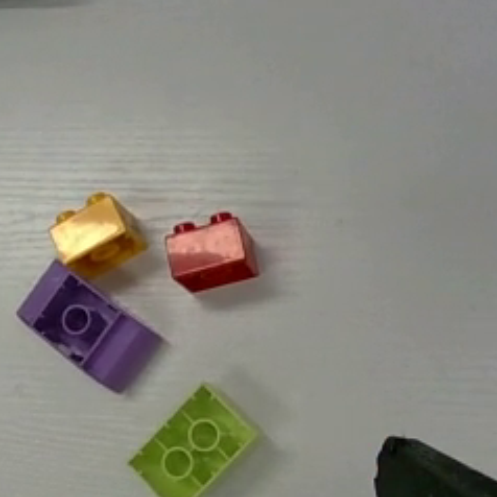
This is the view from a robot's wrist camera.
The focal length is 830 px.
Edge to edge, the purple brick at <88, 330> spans 0.032 meters.
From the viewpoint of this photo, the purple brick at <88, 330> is 0.358 meters away.
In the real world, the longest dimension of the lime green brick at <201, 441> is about 0.047 meters.
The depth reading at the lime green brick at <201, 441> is 0.338 meters.
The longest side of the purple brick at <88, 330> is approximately 0.061 meters.
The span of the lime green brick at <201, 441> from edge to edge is 0.031 meters.
